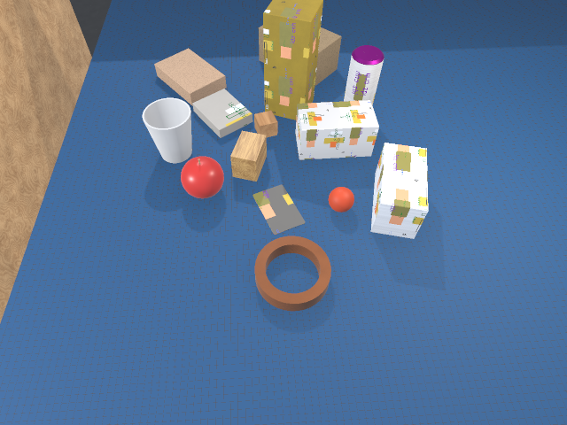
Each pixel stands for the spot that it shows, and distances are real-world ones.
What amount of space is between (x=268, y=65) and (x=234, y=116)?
11.2 cm

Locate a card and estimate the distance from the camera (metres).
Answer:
(278, 209), 0.659 metres

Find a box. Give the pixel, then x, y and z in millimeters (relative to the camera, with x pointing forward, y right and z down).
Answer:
[291, 54], at (677, 12, -259)

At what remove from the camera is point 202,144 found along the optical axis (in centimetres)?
74.2

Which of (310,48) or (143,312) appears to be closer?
(143,312)

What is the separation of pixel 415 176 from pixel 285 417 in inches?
14.58

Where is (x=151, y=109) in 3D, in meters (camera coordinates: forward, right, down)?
(0.676, -0.217, -0.171)

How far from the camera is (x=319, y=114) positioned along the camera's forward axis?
691 mm

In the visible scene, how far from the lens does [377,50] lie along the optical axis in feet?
2.265

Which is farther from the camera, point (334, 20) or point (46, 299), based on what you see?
point (334, 20)

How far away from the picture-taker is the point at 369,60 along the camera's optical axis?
67.4 centimetres

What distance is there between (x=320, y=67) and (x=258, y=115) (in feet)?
0.595

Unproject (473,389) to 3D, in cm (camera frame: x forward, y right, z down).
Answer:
(50.7, 22.8, 21.3)

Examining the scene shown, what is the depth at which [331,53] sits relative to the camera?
32.55 inches

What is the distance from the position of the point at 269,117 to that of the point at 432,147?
296 mm

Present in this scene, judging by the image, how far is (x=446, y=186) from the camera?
0.696m

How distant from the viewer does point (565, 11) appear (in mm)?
1034

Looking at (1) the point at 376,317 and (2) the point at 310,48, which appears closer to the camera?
(1) the point at 376,317

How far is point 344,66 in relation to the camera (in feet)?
2.912
